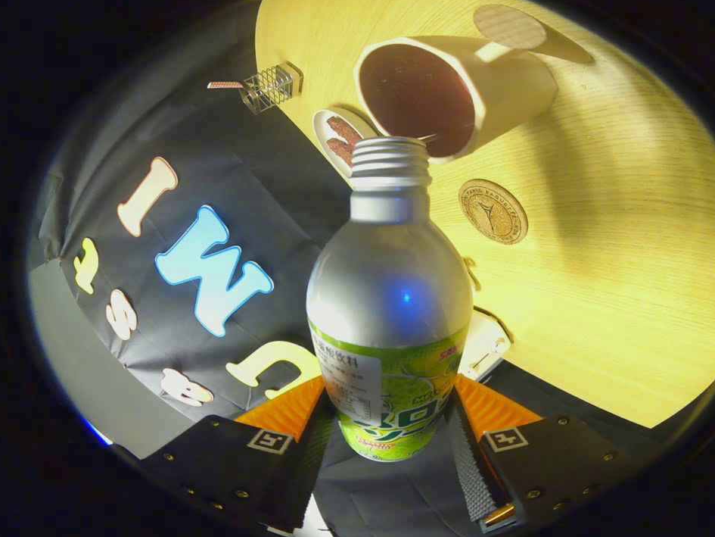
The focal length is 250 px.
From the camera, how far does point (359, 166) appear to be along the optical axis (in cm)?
7.8

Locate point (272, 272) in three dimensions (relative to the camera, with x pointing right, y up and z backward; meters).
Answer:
(-0.244, -0.011, -0.682)

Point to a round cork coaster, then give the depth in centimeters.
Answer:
(493, 211), 24.4 centimeters

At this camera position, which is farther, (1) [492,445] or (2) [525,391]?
(2) [525,391]

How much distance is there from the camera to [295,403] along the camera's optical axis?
0.10 m

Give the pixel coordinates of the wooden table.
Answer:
(625, 282)

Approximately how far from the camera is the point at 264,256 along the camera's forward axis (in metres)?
0.68

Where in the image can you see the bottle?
(388, 312)

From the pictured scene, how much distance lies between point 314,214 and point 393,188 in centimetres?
63.1

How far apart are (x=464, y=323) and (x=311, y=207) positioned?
653mm

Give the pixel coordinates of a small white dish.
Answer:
(327, 133)

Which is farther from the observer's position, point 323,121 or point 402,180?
point 323,121

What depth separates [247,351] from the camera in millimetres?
697

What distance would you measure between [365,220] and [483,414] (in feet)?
0.34

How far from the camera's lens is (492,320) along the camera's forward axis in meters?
0.38

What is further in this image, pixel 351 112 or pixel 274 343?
pixel 274 343

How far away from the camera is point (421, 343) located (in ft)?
0.24

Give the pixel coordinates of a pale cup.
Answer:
(504, 90)

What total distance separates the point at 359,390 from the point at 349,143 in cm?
41.8

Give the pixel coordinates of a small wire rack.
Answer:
[269, 88]

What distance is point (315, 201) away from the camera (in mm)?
672

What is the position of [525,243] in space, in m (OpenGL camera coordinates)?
(0.190, 0.035, -0.235)

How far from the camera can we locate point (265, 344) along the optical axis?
690mm
